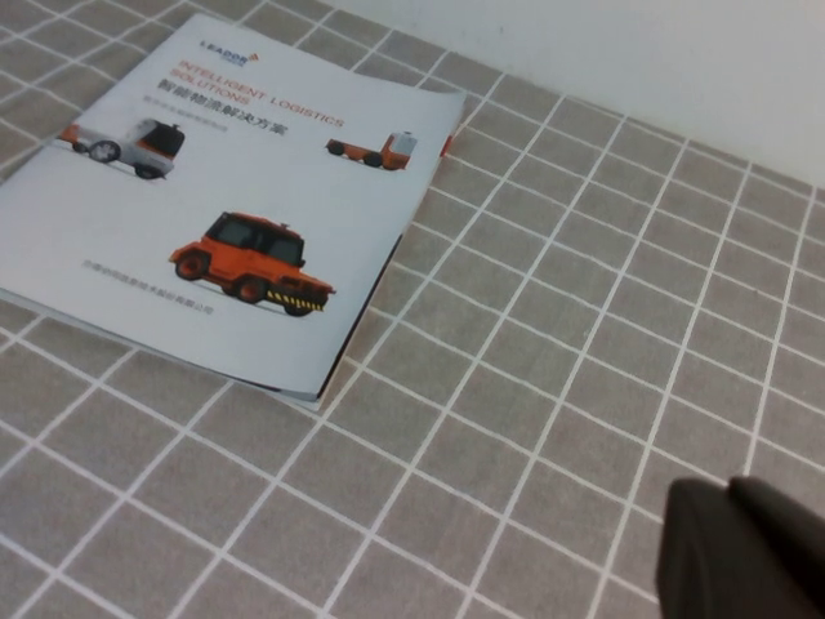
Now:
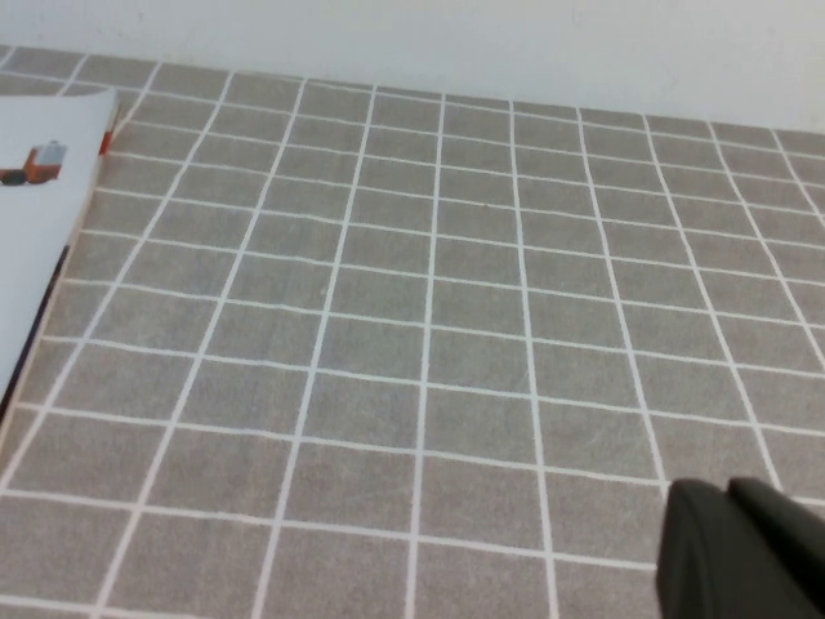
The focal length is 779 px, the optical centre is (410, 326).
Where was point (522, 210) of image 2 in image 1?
[789, 306]
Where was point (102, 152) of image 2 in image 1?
[442, 153]
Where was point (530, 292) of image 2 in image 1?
[770, 391]
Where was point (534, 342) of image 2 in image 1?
[758, 440]
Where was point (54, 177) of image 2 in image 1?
[403, 167]
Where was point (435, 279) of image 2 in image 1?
[686, 351]
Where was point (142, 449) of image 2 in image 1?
[421, 423]
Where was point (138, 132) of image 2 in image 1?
[472, 139]
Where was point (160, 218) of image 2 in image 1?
[472, 227]
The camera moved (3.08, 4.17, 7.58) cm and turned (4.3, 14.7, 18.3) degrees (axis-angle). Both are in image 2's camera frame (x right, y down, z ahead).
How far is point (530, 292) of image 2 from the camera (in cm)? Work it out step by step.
Match in image 1: (770, 391)
Lens distortion: small
Without the rotation = (770, 391) rotated by (-4.3, -14.7, -18.3) degrees = (563, 364)
Shift in y = 364 - 292 = 72 px
Pixels from centre = 364 - 326 = 38 px
Depth = (focal length · move down - pixels from centre · move ahead) / shift = (779 · 4.17 - 38 · 7.58) / 72 = (3248.43 - 288.04) / 72 = 2960.39 / 72 = 41.1 cm
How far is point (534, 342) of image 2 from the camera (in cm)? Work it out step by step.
Match in image 1: (758, 440)
Lens distortion: small
Without the rotation = (758, 440) rotated by (-4.3, -14.7, -18.3) degrees = (569, 411)
Shift in y = 411 - 342 = 69 px
Pixels from centre = 411 - 326 = 85 px
Depth = (focal length · move down - pixels from centre · move ahead) / shift = (779 · 4.17 - 85 · 7.58) / 69 = (3248.43 - 644.3) / 69 = 2604.13 / 69 = 37.7 cm
